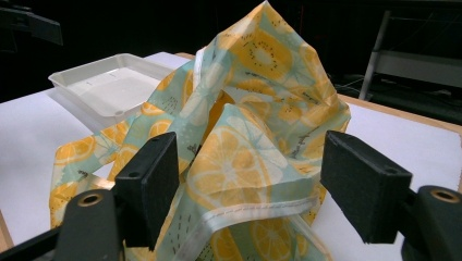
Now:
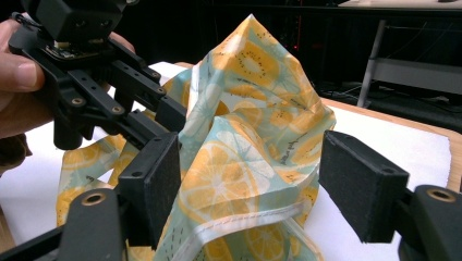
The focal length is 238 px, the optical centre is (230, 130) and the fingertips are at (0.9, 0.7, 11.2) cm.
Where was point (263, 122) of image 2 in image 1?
[271, 116]
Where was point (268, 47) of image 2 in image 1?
[283, 36]
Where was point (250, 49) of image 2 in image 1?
[262, 39]
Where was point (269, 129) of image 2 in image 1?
[278, 124]
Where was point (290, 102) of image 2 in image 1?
[301, 96]
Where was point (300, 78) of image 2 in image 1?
[315, 69]
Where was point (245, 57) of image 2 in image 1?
[257, 47]
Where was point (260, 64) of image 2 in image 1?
[272, 55]
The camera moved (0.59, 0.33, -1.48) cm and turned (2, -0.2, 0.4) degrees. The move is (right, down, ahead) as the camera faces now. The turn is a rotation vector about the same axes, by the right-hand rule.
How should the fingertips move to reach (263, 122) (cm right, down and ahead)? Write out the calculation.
Match in image 1: (271, 116)
Lens distortion: small
Without the rotation = (271, 116) rotated by (-2, 0.2, -0.4) degrees = (272, 124)
Disparity in x = 272 − 263 = 9 px, too small to triangulate
Estimated depth ≈ 19.8 cm
Right of the camera = (x − centre x) × depth ÷ focal length = (263 − 230) × 19.8 ÷ 238 = 2.7 cm
Down from the camera = (y − centre y) × depth ÷ focal length = (122 − 130) × 19.8 ÷ 238 = -0.7 cm
From the fingertips = (right, down, depth) − fingertips = (2.7, -0.7, 19.8) − (0.9, 0.7, 11.2) = (1.8, -1.4, 8.6) cm
Between the fingers? no
